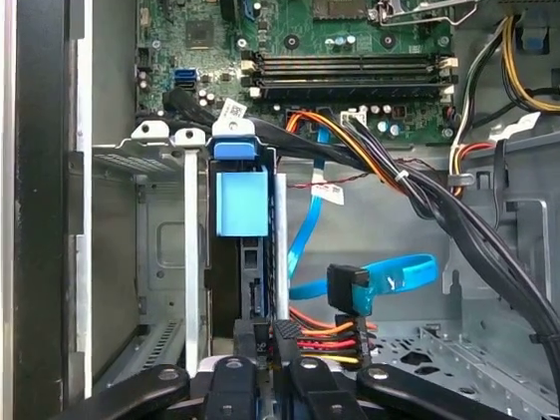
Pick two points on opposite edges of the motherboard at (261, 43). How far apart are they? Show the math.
Physical span ≈ 24.2 cm
Opposite edges: (138, 43), (450, 43)
Apparent span = 450 - 138 = 312 px
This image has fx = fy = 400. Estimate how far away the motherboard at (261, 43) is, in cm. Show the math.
Depth = focal length × physical span / apparent span = 400 × 24.2 / 312 = 31.0 cm
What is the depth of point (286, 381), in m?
0.112
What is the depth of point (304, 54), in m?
0.306
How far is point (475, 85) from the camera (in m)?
0.300
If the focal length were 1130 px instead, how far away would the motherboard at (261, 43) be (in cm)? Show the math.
Depth = focal length × physical span / apparent span = 1130 × 24.2 / 312 = 87.6 cm
